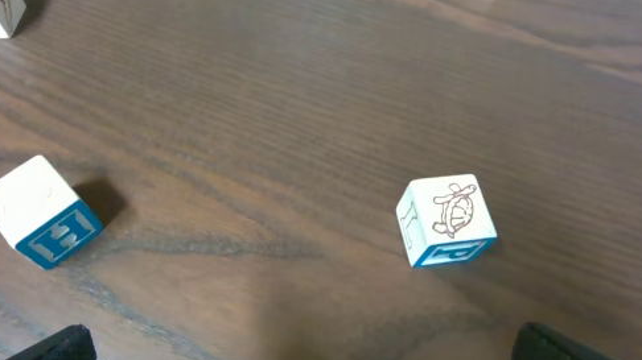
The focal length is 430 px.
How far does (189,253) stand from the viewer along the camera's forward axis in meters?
0.189

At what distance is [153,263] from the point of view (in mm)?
186

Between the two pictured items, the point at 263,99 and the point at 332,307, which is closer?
the point at 332,307

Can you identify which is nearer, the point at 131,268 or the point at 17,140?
the point at 131,268

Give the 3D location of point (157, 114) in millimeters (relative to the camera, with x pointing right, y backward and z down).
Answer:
(-87, -226, -35)

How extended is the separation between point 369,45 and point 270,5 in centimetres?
6.9

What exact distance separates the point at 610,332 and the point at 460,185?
9.3 centimetres

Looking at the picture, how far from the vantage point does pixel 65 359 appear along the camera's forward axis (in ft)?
0.274

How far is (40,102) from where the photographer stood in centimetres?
22.4

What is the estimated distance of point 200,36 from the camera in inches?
10.16

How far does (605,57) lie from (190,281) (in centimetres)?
27.9

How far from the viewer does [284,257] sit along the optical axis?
0.193 meters

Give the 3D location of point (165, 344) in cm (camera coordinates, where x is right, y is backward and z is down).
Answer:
(-6.4, -16.9, 6.8)

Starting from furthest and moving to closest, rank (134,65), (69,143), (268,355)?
(134,65) > (69,143) > (268,355)

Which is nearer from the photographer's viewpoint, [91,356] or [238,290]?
[91,356]

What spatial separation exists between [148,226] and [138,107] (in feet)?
0.235

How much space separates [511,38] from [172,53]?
209 mm

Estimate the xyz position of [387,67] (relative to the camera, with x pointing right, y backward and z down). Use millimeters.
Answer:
(39, -257, -66)

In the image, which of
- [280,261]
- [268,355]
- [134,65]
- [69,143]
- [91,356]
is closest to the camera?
[91,356]

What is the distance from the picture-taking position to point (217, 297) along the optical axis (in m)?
0.181

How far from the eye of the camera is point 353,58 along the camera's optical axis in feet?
0.849

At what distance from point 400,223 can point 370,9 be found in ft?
0.499

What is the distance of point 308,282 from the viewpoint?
18.8cm
